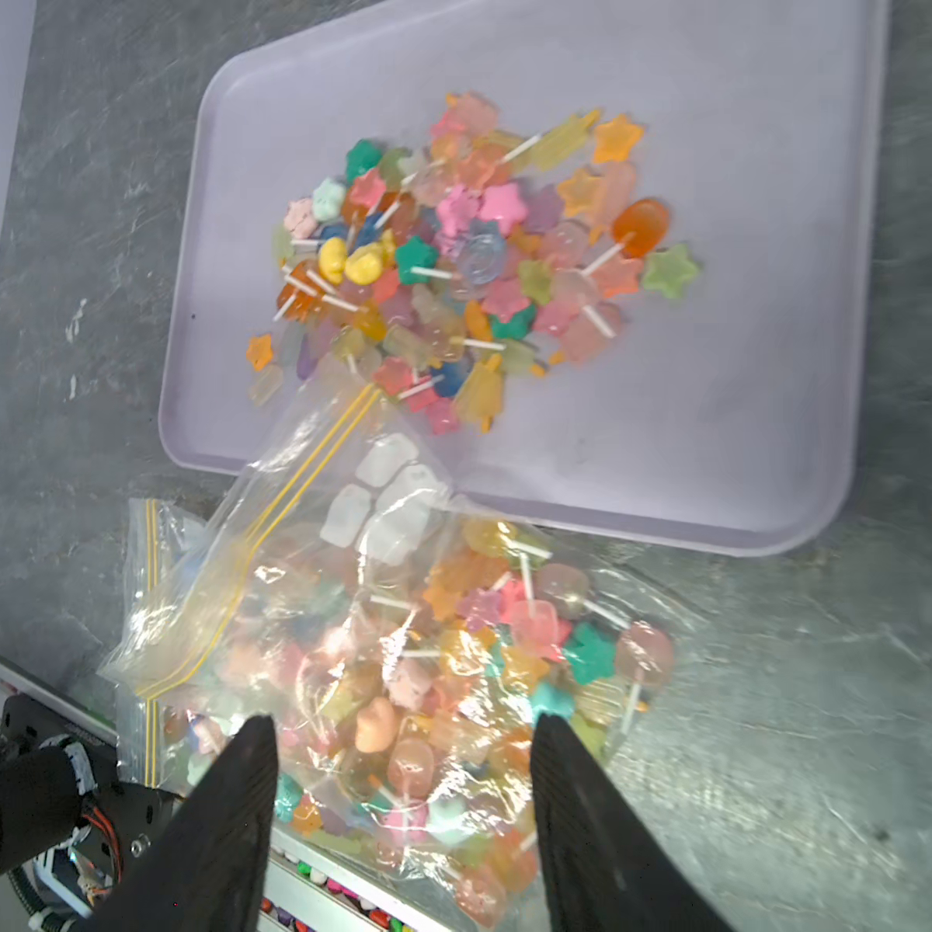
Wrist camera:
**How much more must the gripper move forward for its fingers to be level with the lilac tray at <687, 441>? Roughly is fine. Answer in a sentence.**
The along-axis distance from the fingertips to the lilac tray works out to 143 mm.

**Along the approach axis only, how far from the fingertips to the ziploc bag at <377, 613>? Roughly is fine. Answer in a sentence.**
The along-axis distance from the fingertips to the ziploc bag at <377, 613> works out to 146 mm.

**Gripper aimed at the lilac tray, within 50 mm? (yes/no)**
No

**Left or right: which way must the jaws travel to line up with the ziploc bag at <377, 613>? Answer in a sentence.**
From the hand's current position, the ziploc bag at <377, 613> is to the left.

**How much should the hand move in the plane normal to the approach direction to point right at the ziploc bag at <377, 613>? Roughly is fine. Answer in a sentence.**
Aligning the claw with the ziploc bag at <377, 613> in the tool frame takes 12 mm to the left and 101 mm down.

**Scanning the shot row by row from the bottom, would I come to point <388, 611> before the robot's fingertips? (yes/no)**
No.

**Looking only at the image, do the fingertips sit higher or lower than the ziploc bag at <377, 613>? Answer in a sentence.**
The fingertips are lower in the image.

